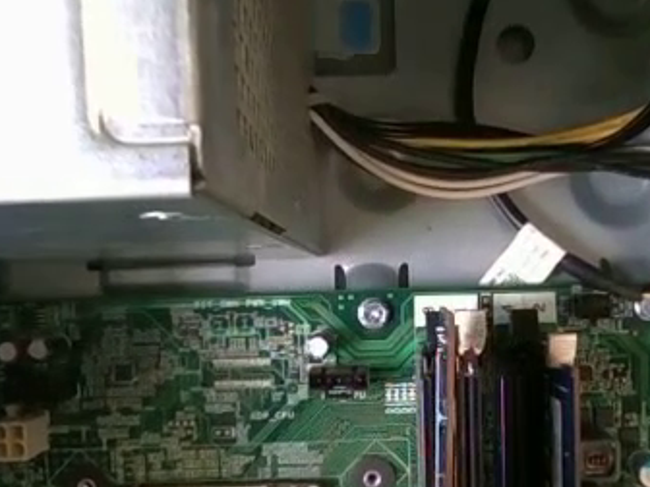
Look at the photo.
> Which lies at the greater depth: the point at [49, 393] or the point at [171, 120]?
The point at [49, 393].
> What's the depth to the point at [376, 279]?
Approximately 20.7 cm.
> Which of these two is further from the camera: the point at [354, 194], the point at [445, 339]?
The point at [354, 194].
> Is the point at [604, 429] out past 8 cm from the camera? Reply YES or NO.
YES.
> Compute the depth of the point at [602, 482] in camera coordinates.
Approximately 18.6 cm.
> How much distance lies between the point at [354, 194] and the point at [602, 482], point to point?
Approximately 10.0 cm.
